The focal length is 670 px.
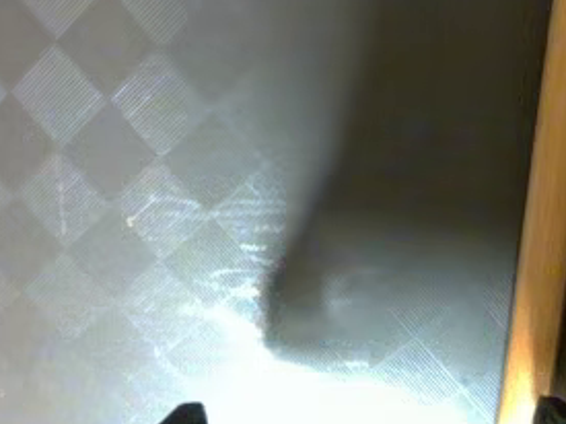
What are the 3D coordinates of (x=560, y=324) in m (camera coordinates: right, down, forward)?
(0.045, 0.018, 0.103)

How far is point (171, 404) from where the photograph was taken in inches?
4.98

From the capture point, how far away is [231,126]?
0.110 metres

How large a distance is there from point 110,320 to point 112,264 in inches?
0.42

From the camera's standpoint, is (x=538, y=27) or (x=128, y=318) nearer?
(x=538, y=27)

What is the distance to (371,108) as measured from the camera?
10.4cm

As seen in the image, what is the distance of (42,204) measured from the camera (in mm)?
123

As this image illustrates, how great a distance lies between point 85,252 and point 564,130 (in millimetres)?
83

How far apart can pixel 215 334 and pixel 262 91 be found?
4.3cm

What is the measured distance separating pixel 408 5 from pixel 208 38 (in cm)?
3.2

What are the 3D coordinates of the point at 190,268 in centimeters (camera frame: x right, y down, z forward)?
(-1.5, 1.0, 11.9)

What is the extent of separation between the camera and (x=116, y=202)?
0.390 ft

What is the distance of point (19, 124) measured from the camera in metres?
0.120

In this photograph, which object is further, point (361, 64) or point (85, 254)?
point (85, 254)

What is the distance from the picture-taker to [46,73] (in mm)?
116

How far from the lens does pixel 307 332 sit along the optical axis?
0.116 m

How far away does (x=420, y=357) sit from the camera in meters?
0.112

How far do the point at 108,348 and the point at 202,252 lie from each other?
1.07 inches

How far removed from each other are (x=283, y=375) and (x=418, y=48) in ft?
0.199

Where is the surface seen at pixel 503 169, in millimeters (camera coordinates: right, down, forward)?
(35, -7, 101)

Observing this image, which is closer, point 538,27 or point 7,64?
point 538,27
